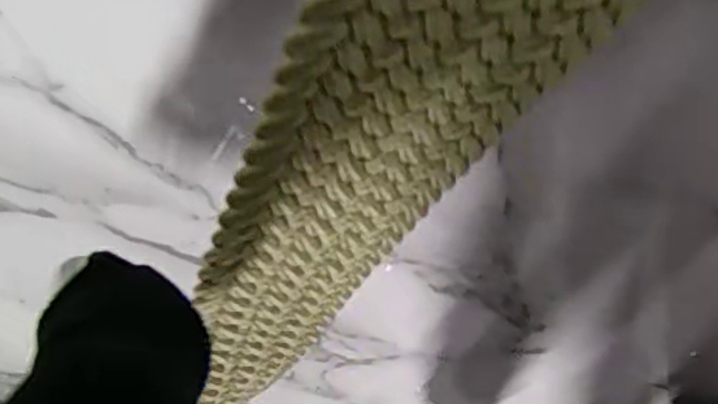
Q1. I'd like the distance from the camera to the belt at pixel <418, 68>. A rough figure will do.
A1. 0.08 m

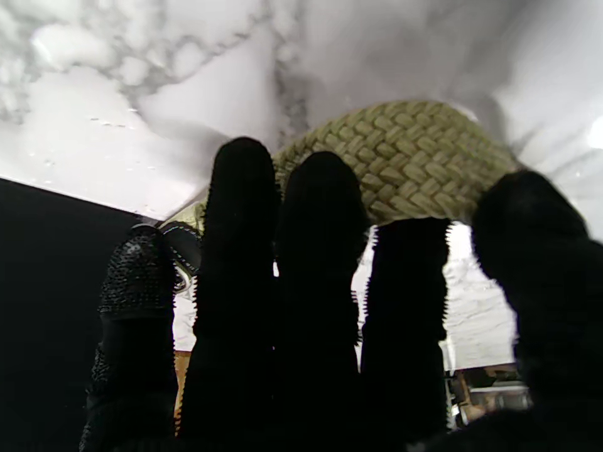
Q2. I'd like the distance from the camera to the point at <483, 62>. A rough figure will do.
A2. 0.11 m

